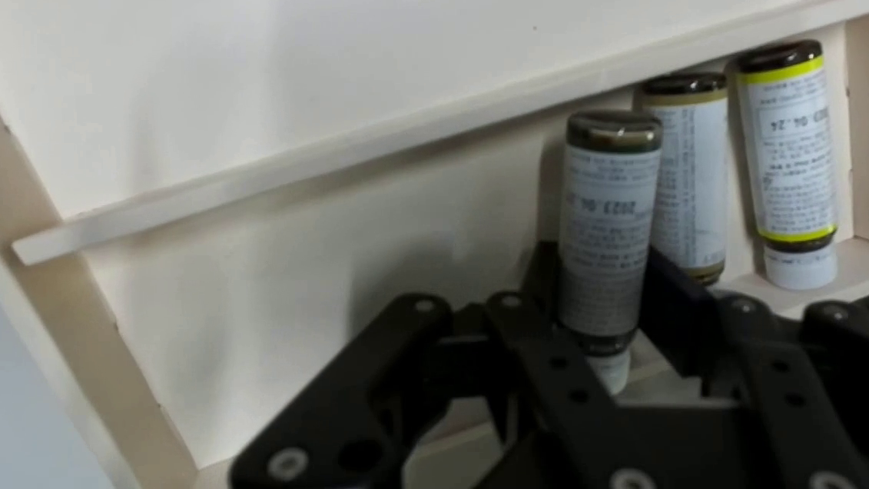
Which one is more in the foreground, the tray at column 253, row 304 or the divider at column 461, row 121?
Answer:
The divider
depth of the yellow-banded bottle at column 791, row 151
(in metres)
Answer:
0.169 m
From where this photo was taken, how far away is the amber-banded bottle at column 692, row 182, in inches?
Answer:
6.5 in
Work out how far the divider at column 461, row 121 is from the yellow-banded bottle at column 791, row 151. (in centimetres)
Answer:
10.1 cm
